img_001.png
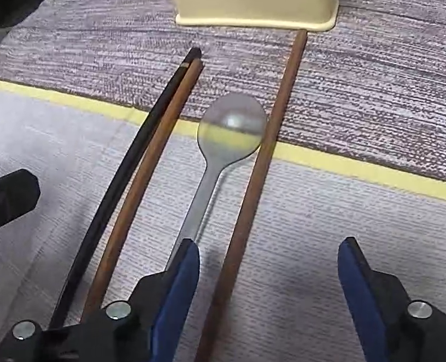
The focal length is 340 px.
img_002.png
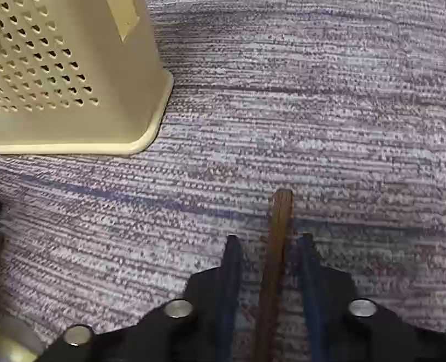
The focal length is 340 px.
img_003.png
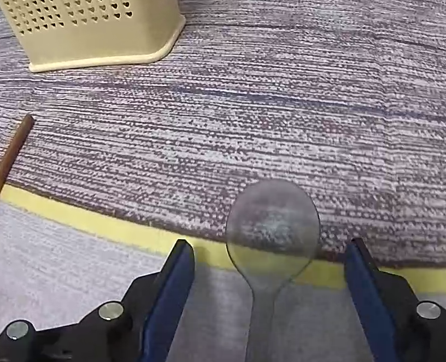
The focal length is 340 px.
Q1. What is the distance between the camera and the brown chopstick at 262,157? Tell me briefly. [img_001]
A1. The camera is 16.1 centimeters from the brown chopstick at 262,157.

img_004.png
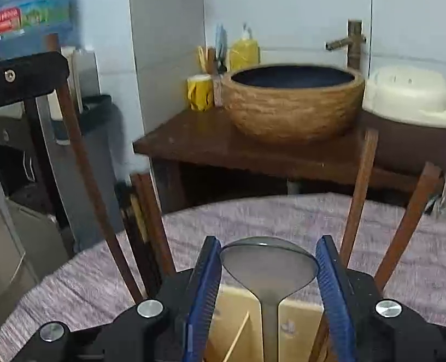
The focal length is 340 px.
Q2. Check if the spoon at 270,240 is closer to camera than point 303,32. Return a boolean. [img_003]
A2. true

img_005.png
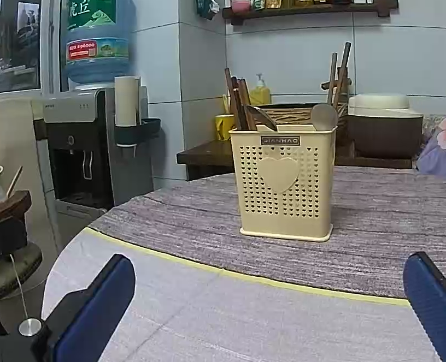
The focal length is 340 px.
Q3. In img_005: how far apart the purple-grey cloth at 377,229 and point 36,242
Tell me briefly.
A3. I'd say 122.4 centimeters.

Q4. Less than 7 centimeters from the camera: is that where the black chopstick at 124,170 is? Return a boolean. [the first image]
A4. false

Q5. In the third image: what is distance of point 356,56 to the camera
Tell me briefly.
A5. Approximately 18.6 centimeters.

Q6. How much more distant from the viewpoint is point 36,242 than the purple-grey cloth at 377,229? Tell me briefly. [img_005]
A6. Point 36,242 is 72.1 centimeters farther back.

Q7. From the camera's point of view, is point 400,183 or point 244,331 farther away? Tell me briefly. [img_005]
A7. Point 400,183 is the more distant one.

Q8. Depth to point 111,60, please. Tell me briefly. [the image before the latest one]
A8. Maybe 88.2 centimeters.

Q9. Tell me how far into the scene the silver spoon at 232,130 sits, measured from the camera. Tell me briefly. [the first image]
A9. It's roughly 17.3 centimeters from the lens.

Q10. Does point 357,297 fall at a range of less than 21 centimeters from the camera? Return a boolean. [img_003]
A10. true

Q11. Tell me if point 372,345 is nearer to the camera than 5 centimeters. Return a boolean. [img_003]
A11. false

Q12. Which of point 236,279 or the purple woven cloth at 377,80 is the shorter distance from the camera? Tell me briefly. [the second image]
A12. Point 236,279 is closer.

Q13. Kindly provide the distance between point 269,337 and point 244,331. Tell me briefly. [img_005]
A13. Looks like 2.5 centimeters.

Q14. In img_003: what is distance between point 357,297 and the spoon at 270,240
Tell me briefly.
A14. It's about 4.3 centimeters.

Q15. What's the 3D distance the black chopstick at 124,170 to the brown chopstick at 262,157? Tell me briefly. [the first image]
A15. About 7.2 centimeters apart.

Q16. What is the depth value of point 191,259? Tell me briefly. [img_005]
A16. 43.3 centimeters, roughly.

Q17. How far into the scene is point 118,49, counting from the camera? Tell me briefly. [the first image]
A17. I'd say 25.5 centimeters.

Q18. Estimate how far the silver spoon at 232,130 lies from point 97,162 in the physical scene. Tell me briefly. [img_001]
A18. ~8.0 centimeters

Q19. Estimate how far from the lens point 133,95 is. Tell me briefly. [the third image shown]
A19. That's 19.4 centimeters.

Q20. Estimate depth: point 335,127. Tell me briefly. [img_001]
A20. About 16.7 centimeters from the camera.

